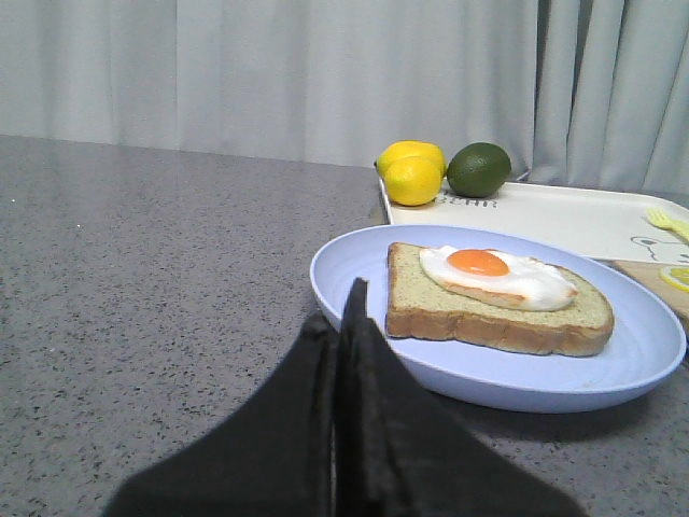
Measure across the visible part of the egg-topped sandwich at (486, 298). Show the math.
Real span ~ 13.9 cm
Edges: (389, 286), (612, 314)
Span in the image = sqrt((612 - 389)**2 + (314 - 286)**2) = 225 px
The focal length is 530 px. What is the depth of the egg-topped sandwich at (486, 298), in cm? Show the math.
Depth = focal length * real span / span in the image = 530 * 13.9 / 225 = 32.7 cm
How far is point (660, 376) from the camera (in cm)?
25.2
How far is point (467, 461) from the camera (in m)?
0.066
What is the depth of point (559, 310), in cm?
32.6
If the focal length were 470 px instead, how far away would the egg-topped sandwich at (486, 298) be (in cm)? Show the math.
Depth = focal length * real span / span in the image = 470 * 13.9 / 225 = 29.0 cm
